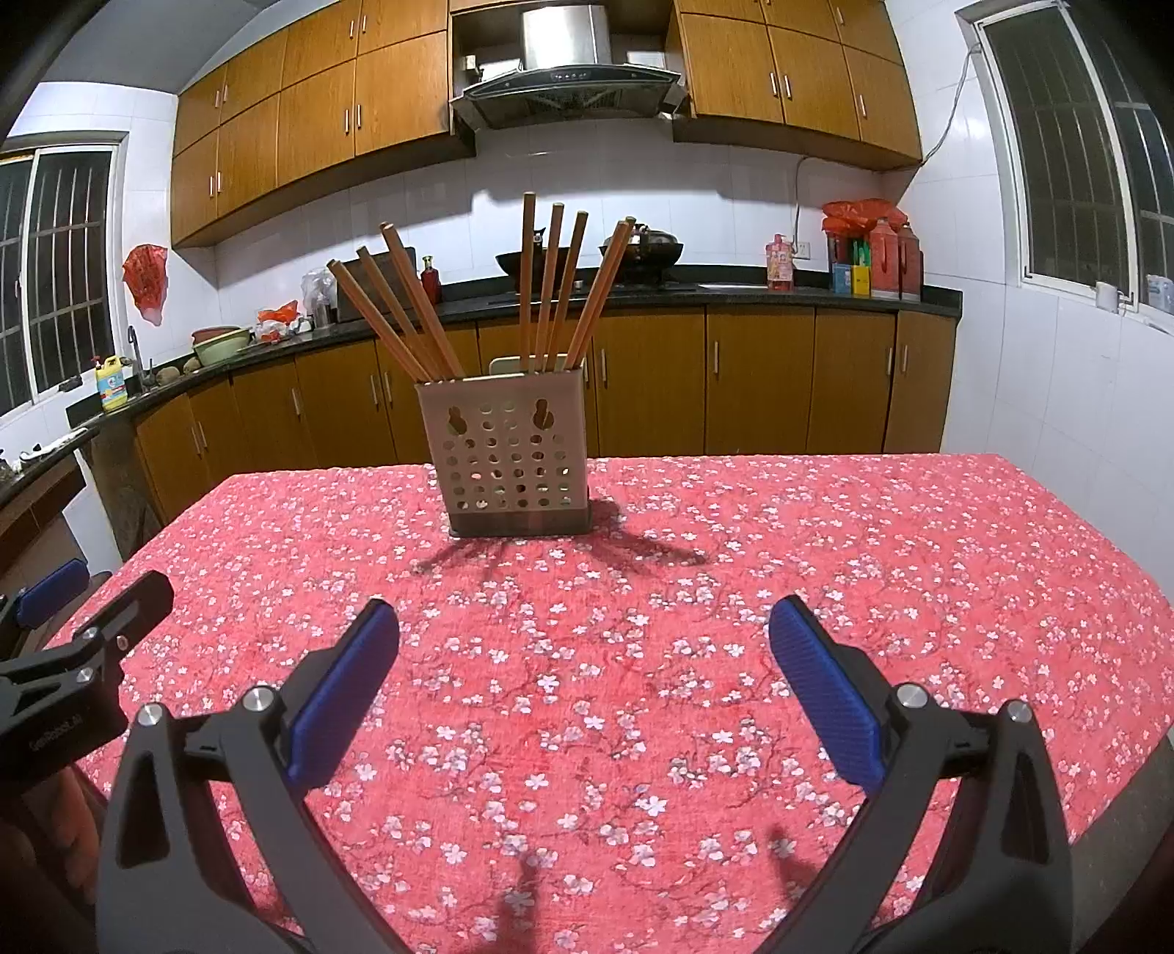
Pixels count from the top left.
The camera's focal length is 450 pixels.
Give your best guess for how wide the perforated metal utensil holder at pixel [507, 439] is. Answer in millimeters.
129mm
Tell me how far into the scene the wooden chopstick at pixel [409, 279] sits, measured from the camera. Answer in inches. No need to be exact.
11in
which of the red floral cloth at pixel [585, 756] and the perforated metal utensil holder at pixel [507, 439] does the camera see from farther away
The perforated metal utensil holder
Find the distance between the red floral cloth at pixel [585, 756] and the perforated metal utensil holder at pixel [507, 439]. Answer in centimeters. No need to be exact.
24cm
